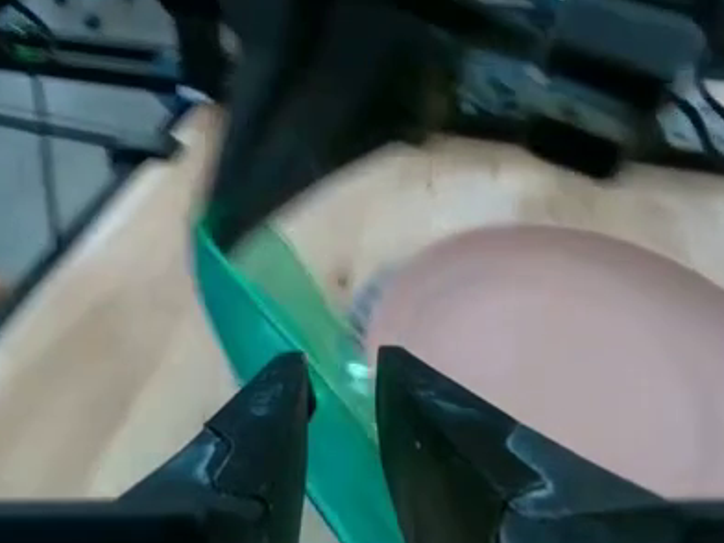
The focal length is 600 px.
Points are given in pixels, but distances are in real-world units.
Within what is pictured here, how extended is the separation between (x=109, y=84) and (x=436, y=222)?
1.174 ft

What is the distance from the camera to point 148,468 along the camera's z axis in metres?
0.274

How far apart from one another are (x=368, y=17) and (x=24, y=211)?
165.1 cm

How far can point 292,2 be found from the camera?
0.547 ft

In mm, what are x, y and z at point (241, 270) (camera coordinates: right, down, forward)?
(-35, 0, 169)

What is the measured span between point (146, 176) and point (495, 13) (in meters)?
0.354

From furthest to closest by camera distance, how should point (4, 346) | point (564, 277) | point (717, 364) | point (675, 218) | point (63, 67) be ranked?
point (63, 67), point (675, 218), point (564, 277), point (717, 364), point (4, 346)

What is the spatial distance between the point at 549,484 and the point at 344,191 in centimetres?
41.1

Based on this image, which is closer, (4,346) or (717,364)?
(4,346)

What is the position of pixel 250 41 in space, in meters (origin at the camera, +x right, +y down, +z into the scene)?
(-0.033, -0.067, 0.174)

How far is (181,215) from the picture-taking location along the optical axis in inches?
16.70

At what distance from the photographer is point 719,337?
14.55 inches

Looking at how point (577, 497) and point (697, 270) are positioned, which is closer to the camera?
point (577, 497)

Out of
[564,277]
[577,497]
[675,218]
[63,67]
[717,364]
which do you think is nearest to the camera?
[577,497]

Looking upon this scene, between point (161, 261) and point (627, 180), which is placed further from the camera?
point (627, 180)

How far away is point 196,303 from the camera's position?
35.8 cm

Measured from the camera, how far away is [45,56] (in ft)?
1.863

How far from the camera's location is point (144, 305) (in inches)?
13.86

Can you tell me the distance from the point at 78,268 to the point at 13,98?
6.674 ft

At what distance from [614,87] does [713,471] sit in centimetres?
22.9

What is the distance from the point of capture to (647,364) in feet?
1.180

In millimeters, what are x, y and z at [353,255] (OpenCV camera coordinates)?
(-7, -10, 407)

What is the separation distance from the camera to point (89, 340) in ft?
1.074
